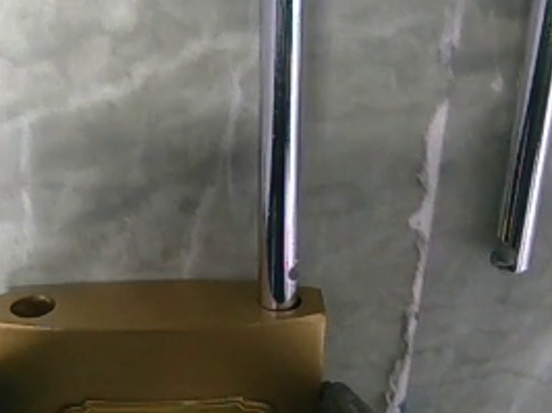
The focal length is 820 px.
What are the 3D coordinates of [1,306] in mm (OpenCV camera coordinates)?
(-46, 16, 131)

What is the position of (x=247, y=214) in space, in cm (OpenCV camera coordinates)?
(-0.5, 0.2, 13.8)

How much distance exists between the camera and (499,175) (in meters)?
0.14

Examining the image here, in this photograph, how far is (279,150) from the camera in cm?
12.6

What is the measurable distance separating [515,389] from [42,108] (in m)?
0.10

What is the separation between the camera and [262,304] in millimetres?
134

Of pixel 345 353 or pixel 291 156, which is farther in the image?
pixel 345 353

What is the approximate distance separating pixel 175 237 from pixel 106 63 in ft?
0.10

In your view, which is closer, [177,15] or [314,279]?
[177,15]

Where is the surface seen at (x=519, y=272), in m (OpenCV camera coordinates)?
(0.043, 0.012, 0.148)

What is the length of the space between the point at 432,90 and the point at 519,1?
0.02 meters

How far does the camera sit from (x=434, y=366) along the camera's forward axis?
155mm

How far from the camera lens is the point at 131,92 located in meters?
0.13

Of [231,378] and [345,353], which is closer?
[231,378]

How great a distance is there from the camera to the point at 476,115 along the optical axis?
0.445 ft

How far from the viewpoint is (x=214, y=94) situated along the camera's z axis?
0.13 metres

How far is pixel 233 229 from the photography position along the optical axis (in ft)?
0.46

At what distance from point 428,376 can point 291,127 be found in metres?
0.06

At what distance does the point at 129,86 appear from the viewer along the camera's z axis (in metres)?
0.13

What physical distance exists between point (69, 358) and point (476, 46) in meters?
0.08
